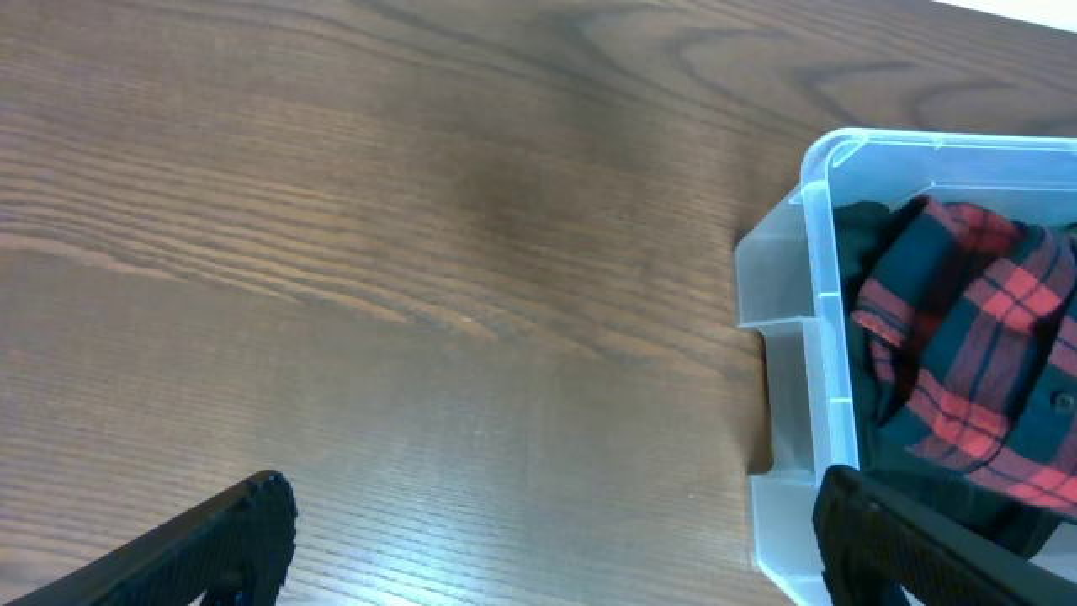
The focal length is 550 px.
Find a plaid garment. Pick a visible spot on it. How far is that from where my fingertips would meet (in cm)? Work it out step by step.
Where the fingertips would meet: at (537, 498), depth ≈ 9.5 cm
Plaid garment: at (966, 305), depth ≈ 29.6 cm
Forward = object depth − fingertip depth = 29.6 − 9.5 = 20.1 cm
Right of the fingertips ≈ 23.3 cm
Down from the fingertips ≈ -3.3 cm
Straight-line distance = √(forward² + right² + down²) = √(20.1² + 23.3² + (-3.3)²) = 30.9 cm
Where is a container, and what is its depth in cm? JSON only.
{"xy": [1012, 174], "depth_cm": 30.2}
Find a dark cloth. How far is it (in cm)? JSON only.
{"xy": [1015, 524], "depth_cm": 33.1}
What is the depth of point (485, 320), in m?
0.377
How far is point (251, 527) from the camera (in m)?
0.086
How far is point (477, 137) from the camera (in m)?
0.399
